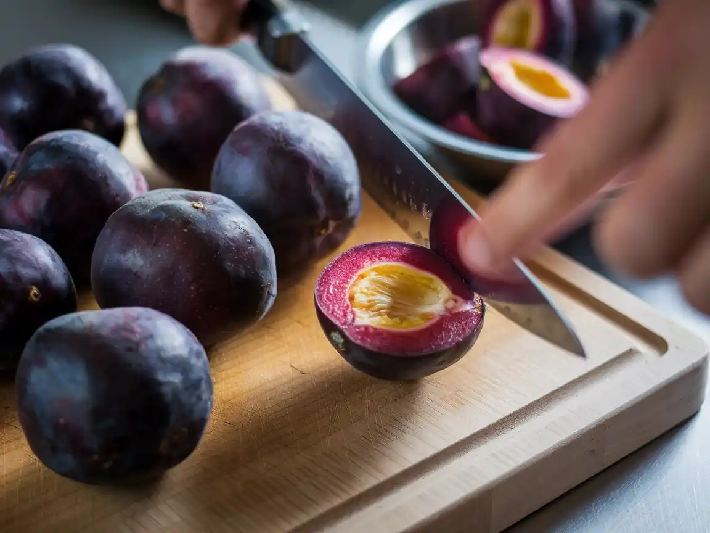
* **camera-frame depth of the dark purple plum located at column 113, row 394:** 301 mm
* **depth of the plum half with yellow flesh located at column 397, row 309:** 361 mm
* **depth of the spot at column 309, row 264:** 418 mm
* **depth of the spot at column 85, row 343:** 306 mm
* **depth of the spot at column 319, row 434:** 346 mm
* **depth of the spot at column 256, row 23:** 479 mm
